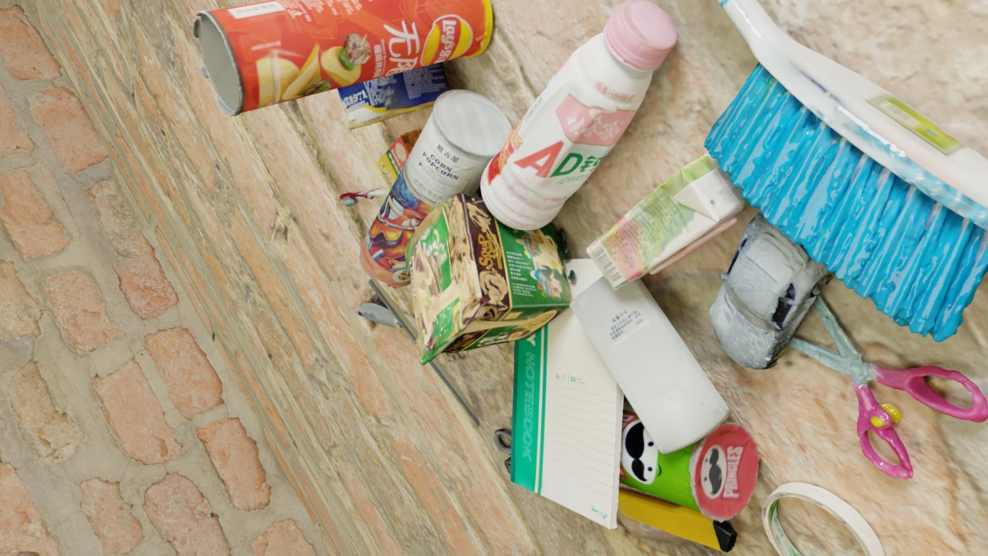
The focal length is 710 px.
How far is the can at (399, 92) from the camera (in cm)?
66.3
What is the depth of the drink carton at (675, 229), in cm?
46.5
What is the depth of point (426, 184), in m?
0.62
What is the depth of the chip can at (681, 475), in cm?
60.6
